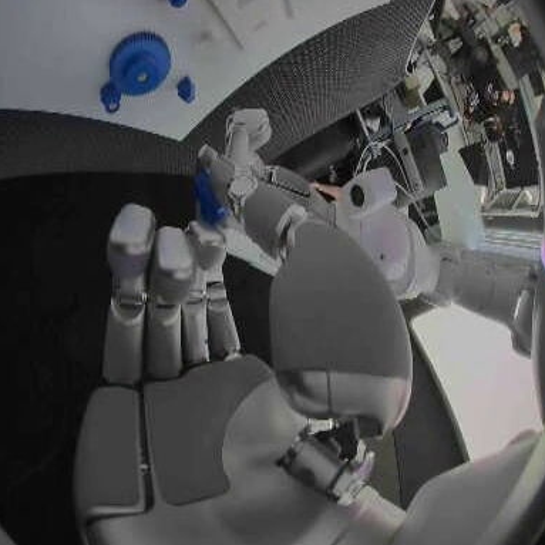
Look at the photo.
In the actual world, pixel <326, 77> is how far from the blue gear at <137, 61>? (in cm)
34.6 cm.
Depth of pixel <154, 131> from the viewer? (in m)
0.212 m.
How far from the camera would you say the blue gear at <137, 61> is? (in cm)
9.3 cm.
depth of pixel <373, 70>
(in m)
0.316 m.
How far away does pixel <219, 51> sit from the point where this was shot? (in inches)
5.9 in.
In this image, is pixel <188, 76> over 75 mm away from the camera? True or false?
True.
